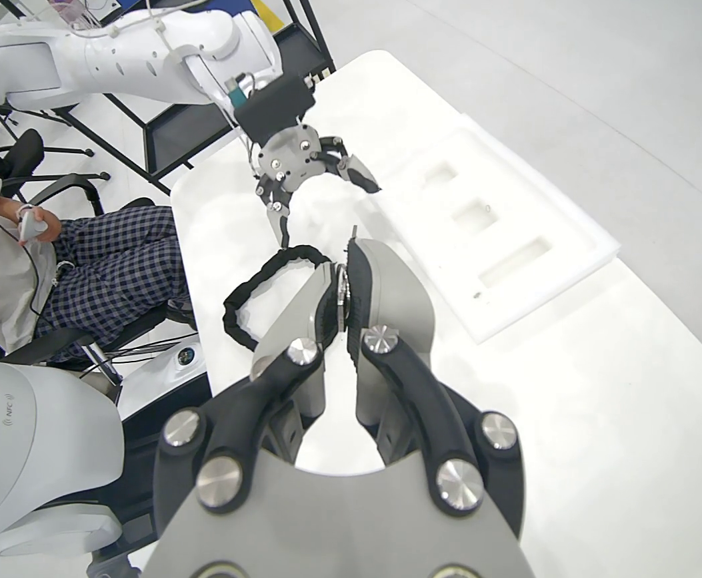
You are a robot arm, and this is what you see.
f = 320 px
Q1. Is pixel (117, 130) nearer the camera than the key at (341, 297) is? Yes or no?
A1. No

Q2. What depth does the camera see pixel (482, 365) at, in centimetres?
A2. The camera is 40.5 cm from pixel (482, 365).

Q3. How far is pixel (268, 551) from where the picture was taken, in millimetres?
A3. Somewhere near 53 mm.

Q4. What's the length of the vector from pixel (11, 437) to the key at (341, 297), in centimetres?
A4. It comes to 48.9 cm.

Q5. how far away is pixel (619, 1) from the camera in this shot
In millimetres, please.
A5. I'd say 1219 mm.

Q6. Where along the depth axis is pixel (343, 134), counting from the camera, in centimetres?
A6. It's about 60.3 cm away.

